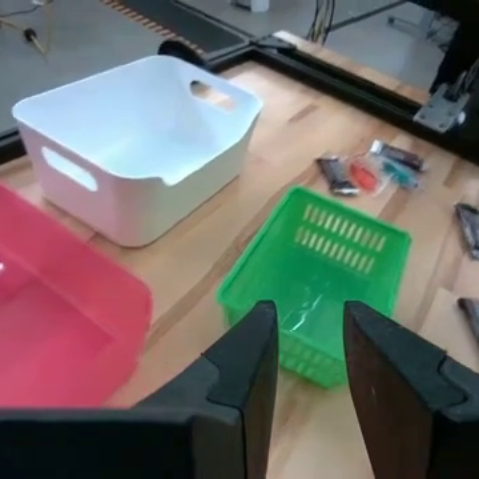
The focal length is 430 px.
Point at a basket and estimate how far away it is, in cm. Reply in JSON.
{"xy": [137, 148], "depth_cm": 46.4}
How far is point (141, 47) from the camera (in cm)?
270.4
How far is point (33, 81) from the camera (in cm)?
216.8
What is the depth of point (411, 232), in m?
0.467
